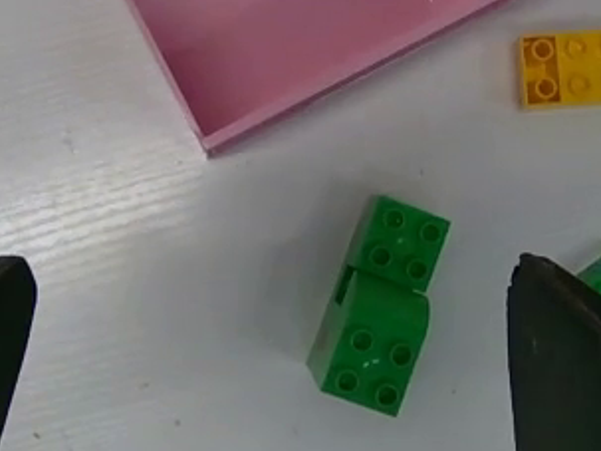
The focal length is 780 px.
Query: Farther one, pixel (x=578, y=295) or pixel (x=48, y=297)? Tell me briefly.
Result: Pixel (x=48, y=297).
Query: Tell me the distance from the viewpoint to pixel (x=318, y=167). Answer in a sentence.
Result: That's 34.3 cm.
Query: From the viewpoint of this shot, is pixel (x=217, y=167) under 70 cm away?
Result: Yes.
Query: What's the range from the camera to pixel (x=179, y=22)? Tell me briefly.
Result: Roughly 33.1 cm from the viewpoint.
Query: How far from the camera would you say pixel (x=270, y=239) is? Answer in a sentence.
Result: It's about 34.2 cm away.
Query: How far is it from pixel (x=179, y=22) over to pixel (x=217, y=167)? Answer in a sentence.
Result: It's about 6.4 cm.
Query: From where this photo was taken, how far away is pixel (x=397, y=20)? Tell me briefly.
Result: 34.1 cm.
